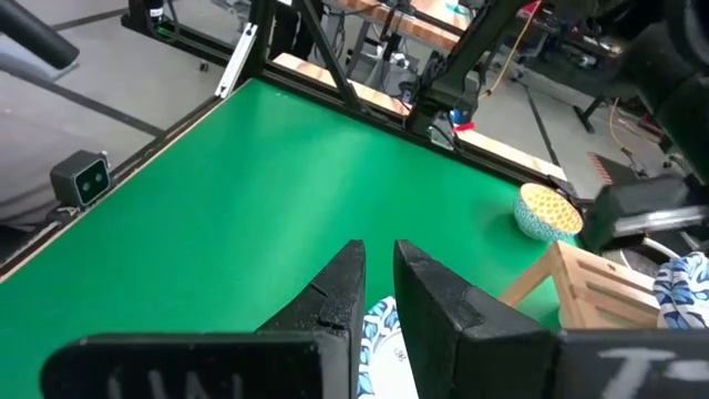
Distance of the spot at [78, 213] from the lens (millimeters)?
391 mm

Tell me by how much the spot at [579, 68] is farther from the camera than the spot at [110, 222]. Give it in millimeters.
4523 mm

If I'm looking through this camera, how far away is the spot at [398, 340] (millimeters)?
406 mm

Find the depth of the spot at [142, 296]. Give it in millimeters.
350 mm

